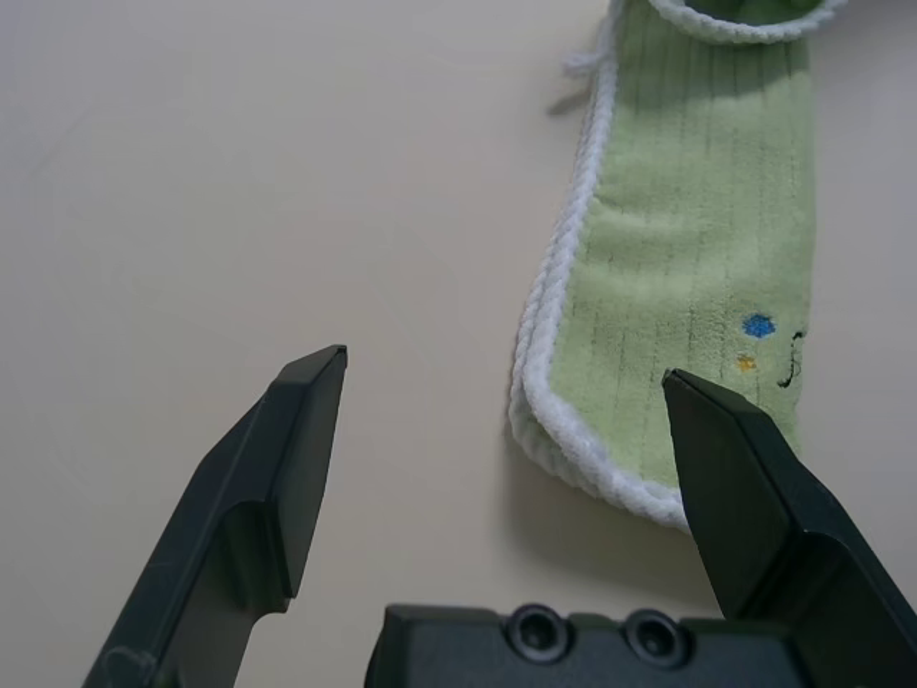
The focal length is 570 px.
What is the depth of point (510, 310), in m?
0.238
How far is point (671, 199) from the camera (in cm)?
24.3
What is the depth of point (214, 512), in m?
0.076
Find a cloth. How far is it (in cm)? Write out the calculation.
Location: (677, 265)
Edges: (552, 243), (810, 271)
Size in pixels = √((810 − 552)² + (271 − 243)²) = 260 px
Actual size ≈ 10.0 cm
Distance = focal length × actual size ÷ size in pixels = 570 × 10.0 ÷ 260 = 21.9 cm
